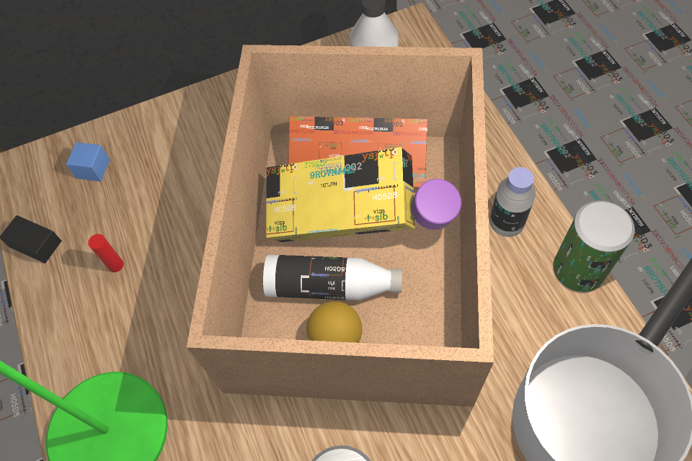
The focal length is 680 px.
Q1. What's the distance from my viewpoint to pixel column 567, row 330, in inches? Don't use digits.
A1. twenty-nine inches

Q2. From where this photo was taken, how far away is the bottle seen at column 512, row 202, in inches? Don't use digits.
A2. thirty-three inches

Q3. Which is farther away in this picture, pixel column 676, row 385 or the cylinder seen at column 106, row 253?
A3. the cylinder seen at column 106, row 253

